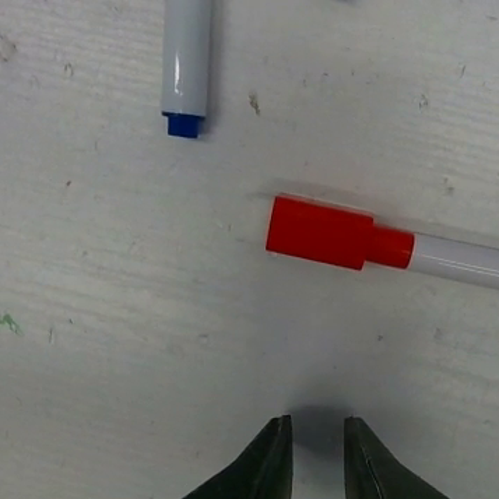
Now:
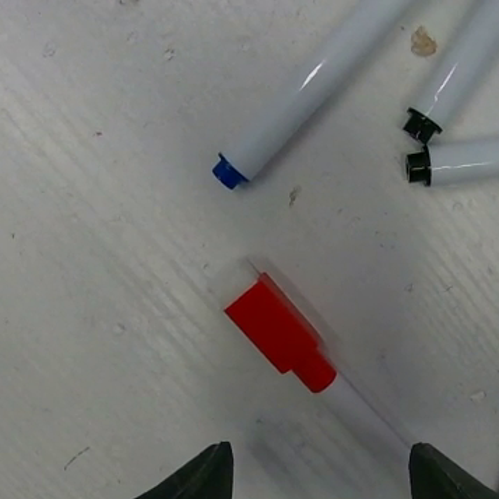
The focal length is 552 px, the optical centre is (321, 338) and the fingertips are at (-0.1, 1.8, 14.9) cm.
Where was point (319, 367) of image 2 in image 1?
[392, 240]
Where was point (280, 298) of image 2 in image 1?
[310, 204]
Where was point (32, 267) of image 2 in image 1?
[102, 337]
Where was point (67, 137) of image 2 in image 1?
[49, 205]
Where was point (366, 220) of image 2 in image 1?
[335, 71]
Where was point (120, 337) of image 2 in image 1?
[209, 345]
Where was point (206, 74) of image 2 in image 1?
[110, 64]
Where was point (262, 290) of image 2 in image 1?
[288, 208]
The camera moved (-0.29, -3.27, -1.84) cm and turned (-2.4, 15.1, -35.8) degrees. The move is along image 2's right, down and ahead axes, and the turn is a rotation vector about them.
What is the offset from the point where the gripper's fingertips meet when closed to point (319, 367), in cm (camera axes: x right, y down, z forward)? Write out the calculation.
In image 1: (392, 240)
Lens distortion: small
Corrected for the turn = (392, 240) rotated by (2.4, -15.1, 35.8) degrees = (306, 235)
Disparity in y = 235 - 367 = -132 px
Pixels from centre = 235 - 338 = -103 px
Depth = (focal length * move down - pixels from centre * move ahead) / disparity = (552 * (-3.27) - (-103) * (-1.84)) / (-132) = (-1805.04 - 189.52) / (-132) = -1994.56 / (-132) = 15.1 cm
Right of the camera = (x - centre x) * depth / focal length = (319 - 321) * 15.1 / 552 = -0.1 cm
Down from the camera = (y - centre y) * depth / focal length = (367 - 338) * 15.1 / 552 = 0.8 cm
Offset = (right, down, depth) - fingertips = (-0.1, 0.8, 15.1) - (-0.1, 1.8, 14.9) = (0.0, -1.0, 0.2) cm
Would the fingertips close on that exact spot? maybe
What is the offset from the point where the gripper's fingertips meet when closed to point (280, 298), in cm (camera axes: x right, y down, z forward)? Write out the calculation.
In image 1: (310, 204)
Lens distortion: small
Corrected for the turn = (310, 204) rotated by (2.4, -15.1, 35.8) degrees = (261, 152)
Disparity in y = 152 - 298 = -146 px
Pixels from centre = 152 - 338 = -186 px
Depth = (focal length * move down - pixels from centre * move ahead) / disparity = (552 * (-3.27) - (-186) * (-1.84)) / (-146) = (-1805.04 - 342.24) / (-146) = -2147.28 / (-146) = 14.7 cm
Right of the camera = (x - centre x) * depth / focal length = (280 - 321) * 14.7 / 552 = -1.1 cm
Down from the camera = (y - centre y) * depth / focal length = (298 - 338) * 14.7 / 552 = -1.1 cm
Offset = (right, down, depth) - fingertips = (-1.1, -1.1, 14.7) - (-0.1, 1.8, 14.9) = (-1.0, -2.9, -0.2) cm
Would the fingertips close on that exact spot? no
